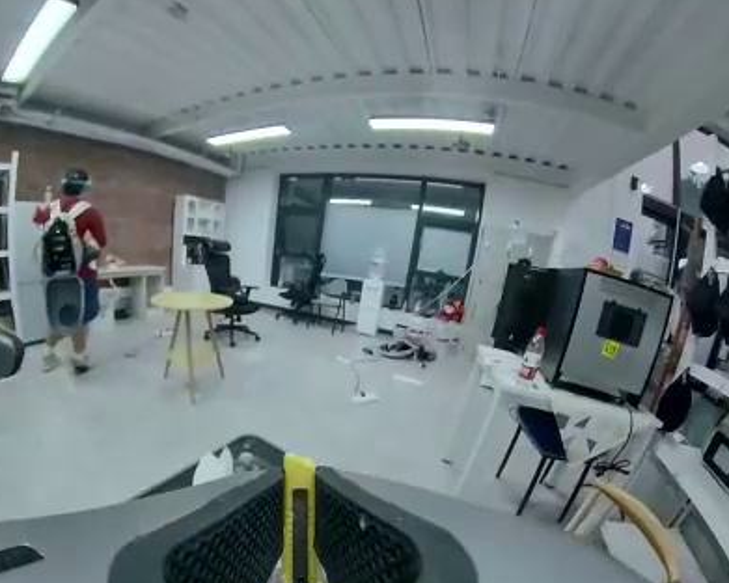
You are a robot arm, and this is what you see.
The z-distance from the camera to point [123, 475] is eighty-four centimetres.
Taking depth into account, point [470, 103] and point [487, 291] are two hundred twenty-seven centimetres apart.
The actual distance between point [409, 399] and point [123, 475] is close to two hundred fifteen centimetres.
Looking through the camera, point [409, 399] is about two hundred thirty-five centimetres away.
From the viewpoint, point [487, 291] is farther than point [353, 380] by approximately one hundred twenty-seven centimetres.
